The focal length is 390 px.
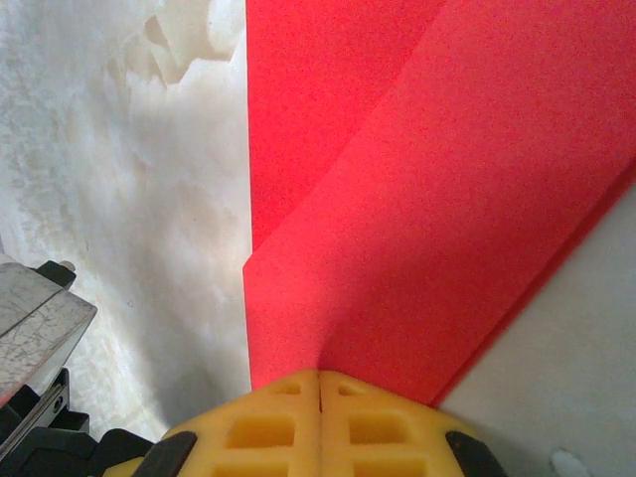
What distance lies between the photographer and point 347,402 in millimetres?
73

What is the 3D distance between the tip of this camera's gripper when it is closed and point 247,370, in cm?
3.4

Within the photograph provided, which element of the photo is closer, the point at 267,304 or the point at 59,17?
the point at 267,304

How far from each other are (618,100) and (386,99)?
3.2 centimetres

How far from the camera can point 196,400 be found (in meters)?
0.153

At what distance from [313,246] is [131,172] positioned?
3.91 inches

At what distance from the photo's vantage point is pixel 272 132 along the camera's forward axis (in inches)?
3.41

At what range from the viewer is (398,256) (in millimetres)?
70

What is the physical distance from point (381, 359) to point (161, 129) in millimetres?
98

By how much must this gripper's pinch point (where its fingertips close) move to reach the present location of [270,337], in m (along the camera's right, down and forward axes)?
(-0.013, -0.010, 0.010)

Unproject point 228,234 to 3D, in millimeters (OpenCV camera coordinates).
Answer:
(-25, -2, 110)

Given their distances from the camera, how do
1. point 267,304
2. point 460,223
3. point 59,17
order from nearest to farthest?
point 460,223
point 267,304
point 59,17

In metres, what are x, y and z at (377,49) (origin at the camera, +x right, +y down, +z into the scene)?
(0.010, -0.032, 0.065)

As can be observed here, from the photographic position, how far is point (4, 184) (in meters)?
0.378

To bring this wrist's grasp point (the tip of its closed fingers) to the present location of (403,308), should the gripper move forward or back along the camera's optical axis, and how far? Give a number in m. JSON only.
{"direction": "back", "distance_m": 0.021}

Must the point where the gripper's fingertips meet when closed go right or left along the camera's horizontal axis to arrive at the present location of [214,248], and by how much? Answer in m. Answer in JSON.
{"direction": "left", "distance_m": 0.032}

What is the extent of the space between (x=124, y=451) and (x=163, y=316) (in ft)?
0.162

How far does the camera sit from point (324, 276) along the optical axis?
3.34 inches

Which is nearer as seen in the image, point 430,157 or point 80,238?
point 430,157

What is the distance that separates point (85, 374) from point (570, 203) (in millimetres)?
341

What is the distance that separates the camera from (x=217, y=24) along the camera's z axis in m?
0.093

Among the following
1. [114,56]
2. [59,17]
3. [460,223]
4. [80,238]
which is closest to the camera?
[460,223]

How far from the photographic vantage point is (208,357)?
0.137 m

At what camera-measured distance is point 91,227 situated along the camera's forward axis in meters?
0.201

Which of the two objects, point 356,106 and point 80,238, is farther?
point 80,238

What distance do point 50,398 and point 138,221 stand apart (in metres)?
0.072

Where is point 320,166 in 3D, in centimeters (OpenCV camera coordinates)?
(0.0, -1.5, 7.9)
